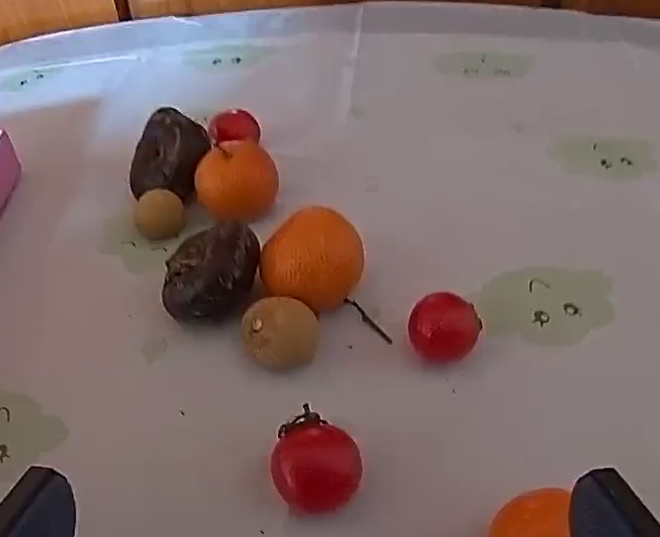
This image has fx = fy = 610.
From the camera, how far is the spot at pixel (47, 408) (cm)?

approximately 22cm

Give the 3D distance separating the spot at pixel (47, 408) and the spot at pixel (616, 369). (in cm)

approximately 23cm

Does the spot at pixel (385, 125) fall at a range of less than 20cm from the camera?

no

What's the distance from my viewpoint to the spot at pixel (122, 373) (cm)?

approximately 23cm

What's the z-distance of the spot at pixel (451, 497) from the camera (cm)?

approximately 19cm

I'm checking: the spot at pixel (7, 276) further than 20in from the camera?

no

